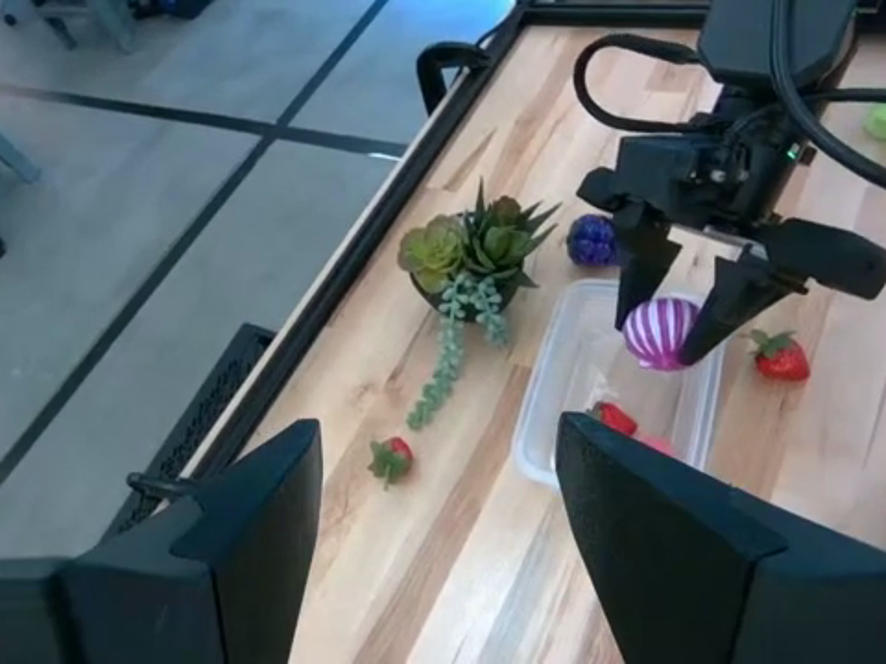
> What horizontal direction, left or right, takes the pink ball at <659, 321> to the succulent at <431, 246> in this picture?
left
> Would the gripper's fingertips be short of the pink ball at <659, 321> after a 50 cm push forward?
no
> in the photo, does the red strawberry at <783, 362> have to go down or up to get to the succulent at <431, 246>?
up
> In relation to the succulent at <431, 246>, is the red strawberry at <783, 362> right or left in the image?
right
